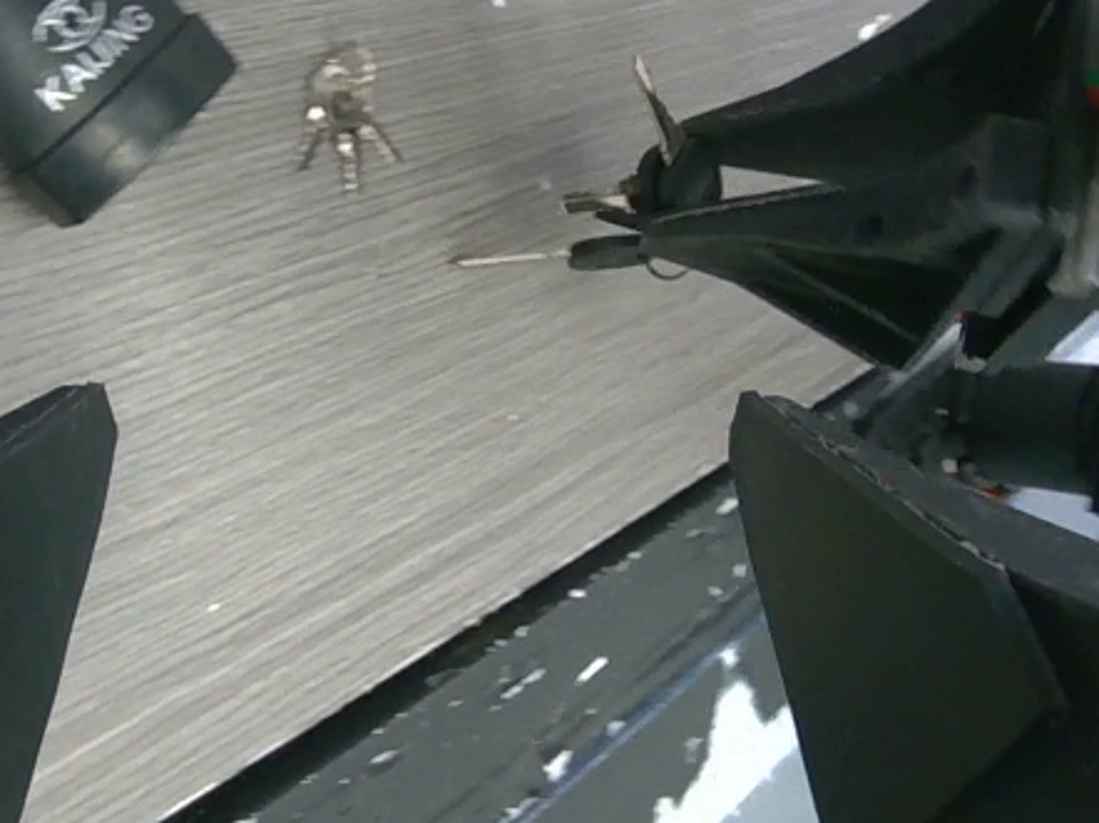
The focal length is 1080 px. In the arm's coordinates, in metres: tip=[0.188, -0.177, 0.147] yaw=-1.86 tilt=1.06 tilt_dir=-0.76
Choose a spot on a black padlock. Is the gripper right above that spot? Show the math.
Black padlock: at (83, 70)
Spot straight below the gripper: (56, 356)
Gap right in the picture ~ -0.005 m, ignoring height (the point only appears right of the landing spot because of the viewpoint)
Gap up in the picture ~ 0.063 m
Picture right, in the arm's axes = (cos(yaw), sin(yaw)) = (cos(-1.86), sin(-1.86)) = (-0.285, -0.958)
Picture up, in the arm's axes = (-sin(yaw), cos(yaw)) = (0.958, -0.285)
Move = gap right * picture right + gap up * picture up = -0.005 * (-0.285, -0.958) + 0.063 * (0.958, -0.285) = (0.062, -0.013) m
Target = tip + move = (0.188, -0.177) + (0.062, -0.013) = (0.250, -0.190) m
Length of the move = sqrt(0.062**2 + (-0.013)**2) = 0.063 m
Lined up (within 0.02 m)? 0.063 >= 0.02, so no
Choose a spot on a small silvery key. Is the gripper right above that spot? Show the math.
Small silvery key: at (346, 128)
Spot straight below the gripper: (56, 356)
Gap right in the picture ~ 0.081 m
Gap up in the picture ~ 0.062 m
Picture right, in the arm's axes = (cos(yaw), sin(yaw)) = (cos(-1.86), sin(-1.86)) = (-0.285, -0.958)
Picture up, in the arm's axes = (-sin(yaw), cos(yaw)) = (0.958, -0.285)
Move = gap right * picture right + gap up * picture up = 0.081 * (-0.285, -0.958) + 0.062 * (0.958, -0.285) = (0.036, -0.095) m
Target = tip + move = (0.188, -0.177) + (0.036, -0.095) = (0.224, -0.272) m
Length of the move = sqrt(0.036**2 + (-0.095)**2) = 0.102 m
Lined up (within 0.02 m)? 0.102 >= 0.02, so no
